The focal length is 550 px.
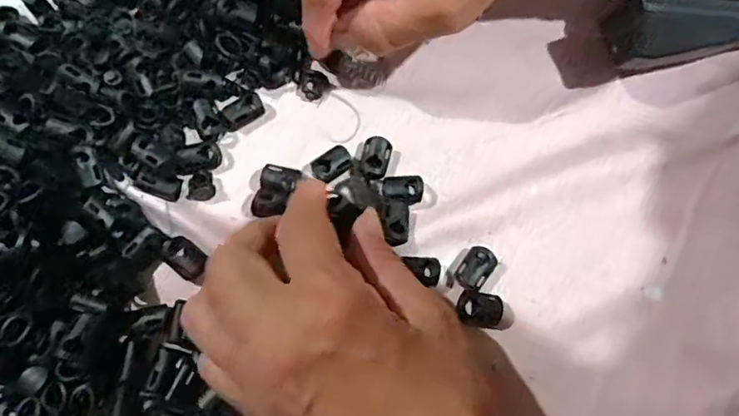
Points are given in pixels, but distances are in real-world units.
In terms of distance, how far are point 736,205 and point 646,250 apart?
0.055 m

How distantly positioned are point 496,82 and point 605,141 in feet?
0.208

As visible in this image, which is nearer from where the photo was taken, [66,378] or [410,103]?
[66,378]

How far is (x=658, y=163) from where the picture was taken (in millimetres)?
274

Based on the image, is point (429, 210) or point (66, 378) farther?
point (429, 210)

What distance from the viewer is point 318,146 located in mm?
283

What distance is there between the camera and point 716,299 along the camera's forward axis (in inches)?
10.21

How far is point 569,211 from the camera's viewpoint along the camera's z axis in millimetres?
267

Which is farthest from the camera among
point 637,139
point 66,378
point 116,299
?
point 637,139

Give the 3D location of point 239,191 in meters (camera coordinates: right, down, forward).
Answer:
(-0.065, -0.008, 0.272)

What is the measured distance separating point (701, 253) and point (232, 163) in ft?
0.768

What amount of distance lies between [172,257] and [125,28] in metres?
0.121

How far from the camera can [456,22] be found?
235 millimetres

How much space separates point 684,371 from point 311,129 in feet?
0.691

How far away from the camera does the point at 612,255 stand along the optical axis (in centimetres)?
26.4

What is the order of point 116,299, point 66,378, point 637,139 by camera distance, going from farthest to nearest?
point 637,139, point 116,299, point 66,378

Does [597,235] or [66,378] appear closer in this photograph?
[66,378]

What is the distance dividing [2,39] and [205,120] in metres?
0.108

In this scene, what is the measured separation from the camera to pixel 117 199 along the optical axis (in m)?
0.265

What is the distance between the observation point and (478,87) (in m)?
0.293

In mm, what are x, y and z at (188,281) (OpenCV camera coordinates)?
(-85, 34, 257)

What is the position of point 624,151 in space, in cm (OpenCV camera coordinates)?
(12.9, -2.8, 27.8)

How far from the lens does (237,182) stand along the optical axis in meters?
0.274
